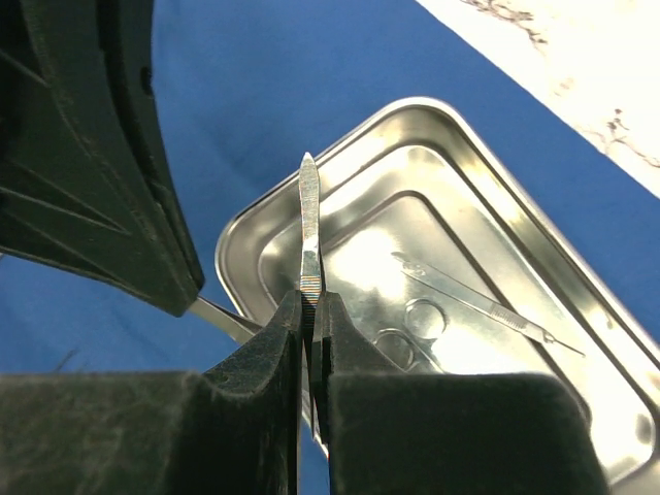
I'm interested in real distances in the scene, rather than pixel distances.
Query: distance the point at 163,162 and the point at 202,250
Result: About 14.5 cm, straight-line.
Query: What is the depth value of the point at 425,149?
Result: 26.0 cm, roughly.
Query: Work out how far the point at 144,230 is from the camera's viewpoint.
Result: Estimated at 13.6 cm.
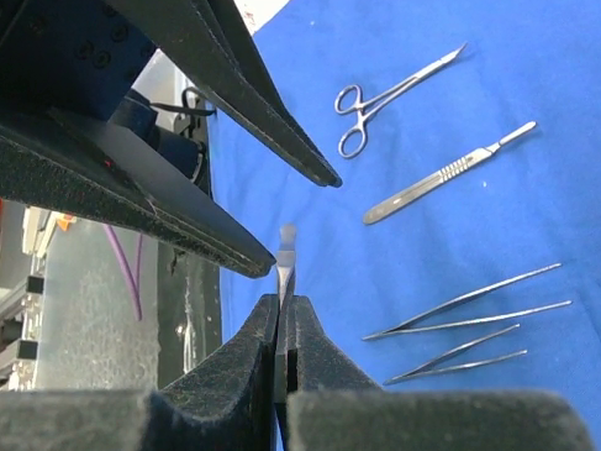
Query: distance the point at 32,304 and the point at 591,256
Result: About 87.8 cm, straight-line.
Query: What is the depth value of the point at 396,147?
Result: 35.7 cm, roughly.
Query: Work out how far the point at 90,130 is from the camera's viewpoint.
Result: Estimated at 13.3 cm.
